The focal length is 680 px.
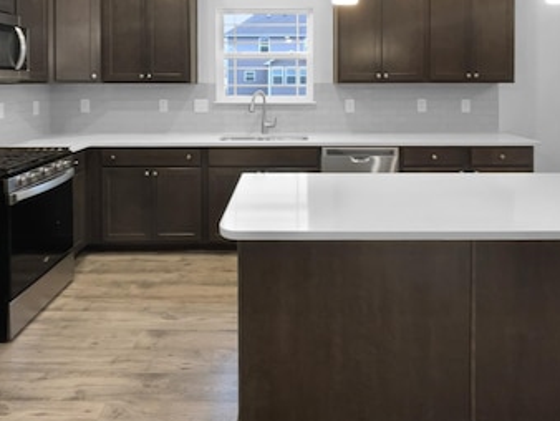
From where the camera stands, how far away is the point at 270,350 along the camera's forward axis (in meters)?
2.43

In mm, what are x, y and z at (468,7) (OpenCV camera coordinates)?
(1485, -1605, 5262)

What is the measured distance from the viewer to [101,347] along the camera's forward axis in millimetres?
3369

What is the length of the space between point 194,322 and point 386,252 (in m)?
1.64

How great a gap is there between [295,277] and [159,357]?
44.8 inches

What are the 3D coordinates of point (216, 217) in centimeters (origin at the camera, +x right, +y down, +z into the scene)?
(-49, 5, 519)

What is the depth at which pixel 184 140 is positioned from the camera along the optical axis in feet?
17.4

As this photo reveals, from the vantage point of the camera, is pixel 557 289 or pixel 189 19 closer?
pixel 557 289

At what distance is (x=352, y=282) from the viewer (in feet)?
7.89

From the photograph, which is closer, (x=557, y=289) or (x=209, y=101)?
(x=557, y=289)

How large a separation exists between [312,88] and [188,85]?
1.07 metres

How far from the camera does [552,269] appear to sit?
2.39m

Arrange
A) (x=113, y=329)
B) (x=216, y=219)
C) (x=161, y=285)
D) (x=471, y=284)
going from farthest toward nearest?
(x=216, y=219)
(x=161, y=285)
(x=113, y=329)
(x=471, y=284)

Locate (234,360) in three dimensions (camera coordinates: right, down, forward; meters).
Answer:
(-0.21, 0.69, 3.19)

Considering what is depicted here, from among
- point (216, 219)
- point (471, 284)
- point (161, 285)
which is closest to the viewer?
point (471, 284)

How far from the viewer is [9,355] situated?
10.7ft

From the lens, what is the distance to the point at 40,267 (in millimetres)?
3863

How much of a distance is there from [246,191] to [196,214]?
2358 mm

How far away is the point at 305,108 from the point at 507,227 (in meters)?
3.82

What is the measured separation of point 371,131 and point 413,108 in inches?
15.9

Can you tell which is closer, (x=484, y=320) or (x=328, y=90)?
(x=484, y=320)

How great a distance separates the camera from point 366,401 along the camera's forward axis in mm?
2468

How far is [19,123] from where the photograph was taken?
16.5ft
